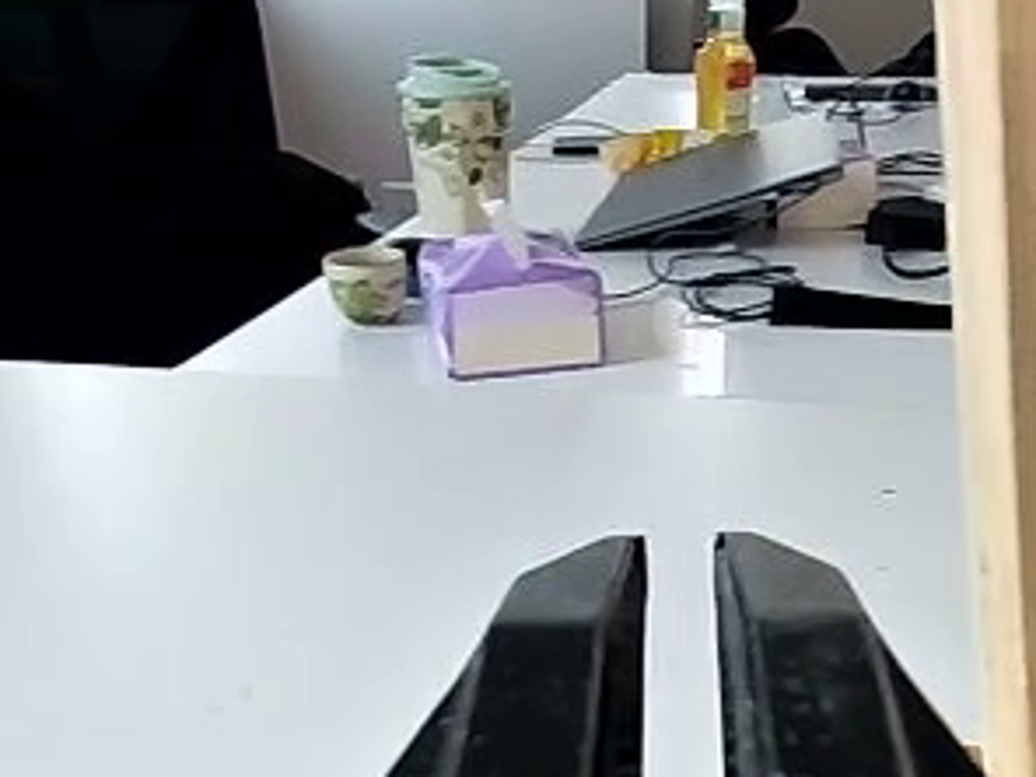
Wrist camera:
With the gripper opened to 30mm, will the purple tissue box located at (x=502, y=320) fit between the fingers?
Nope

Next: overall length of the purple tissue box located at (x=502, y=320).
About 102mm

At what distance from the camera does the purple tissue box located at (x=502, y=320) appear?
About 629mm

